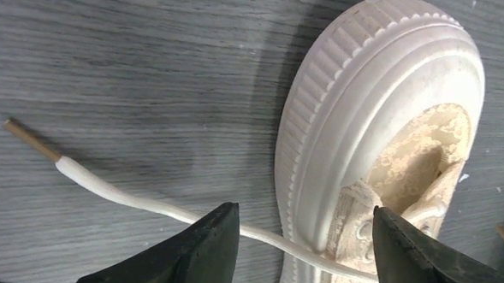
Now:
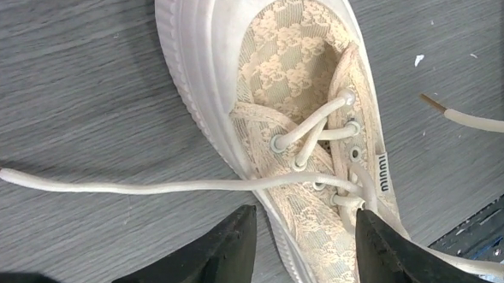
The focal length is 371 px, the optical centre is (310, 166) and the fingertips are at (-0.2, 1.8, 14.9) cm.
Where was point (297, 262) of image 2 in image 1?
out of view
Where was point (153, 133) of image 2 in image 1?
[228, 161]
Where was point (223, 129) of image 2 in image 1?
[327, 198]
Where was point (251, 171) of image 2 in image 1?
[325, 248]
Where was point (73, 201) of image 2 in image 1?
[108, 203]
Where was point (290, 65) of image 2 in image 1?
[400, 155]
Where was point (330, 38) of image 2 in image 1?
[451, 149]
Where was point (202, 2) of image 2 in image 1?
[389, 76]
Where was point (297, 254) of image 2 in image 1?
out of view
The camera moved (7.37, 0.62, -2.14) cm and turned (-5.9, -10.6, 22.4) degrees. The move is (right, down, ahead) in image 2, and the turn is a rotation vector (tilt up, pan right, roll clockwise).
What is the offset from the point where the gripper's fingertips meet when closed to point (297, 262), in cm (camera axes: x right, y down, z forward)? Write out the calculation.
In image 1: out of view, so can't triangulate
Estimated depth ~ 23.9 cm
Right of the camera = (x - centre x) * depth / focal length = (297 - 310) * 23.9 / 371 = -0.8 cm
Down from the camera = (y - centre y) * depth / focal length = (262 - 166) * 23.9 / 371 = 6.2 cm
Offset = (right, down, depth) - fingertips = (-0.8, 6.2, 23.9) - (-0.2, 1.8, 14.9) = (-0.6, 4.4, 9.0) cm
Between the fingers? no
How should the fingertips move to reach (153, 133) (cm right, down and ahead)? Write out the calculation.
In image 1: (228, 161)
Lens distortion: small
With the camera's turn undone = (228, 161) rotated by (5.9, 10.6, -22.4) degrees = (293, 142)
Disparity in x = 293 - 153 = 140 px
Pixels from centre = 293 - 310 = -17 px
Depth = (focal length * move right - pixels from centre * move ahead) / disparity = (371 * 7.37 - (-17) * (-2.14)) / 140 = (2734.27 - 36.38) / 140 = 2697.89 / 140 = 19.3 cm
Right of the camera = (x - centre x) * depth / focal length = (153 - 310) * 19.3 / 371 = -8.2 cm
Down from the camera = (y - centre y) * depth / focal length = (133 - 166) * 19.3 / 371 = -1.7 cm
Offset = (right, down, depth) - fingertips = (-8.2, -1.7, 19.3) - (-0.2, 1.8, 14.9) = (-8.0, -3.5, 4.4) cm
Between the fingers? no
